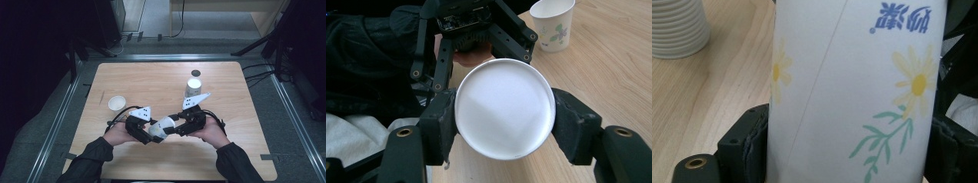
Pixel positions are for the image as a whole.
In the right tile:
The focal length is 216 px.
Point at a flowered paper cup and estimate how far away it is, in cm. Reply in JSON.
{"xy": [846, 110], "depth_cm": 6.0}
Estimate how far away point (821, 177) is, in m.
0.065
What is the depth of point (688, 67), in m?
0.217
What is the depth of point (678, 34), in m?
0.201
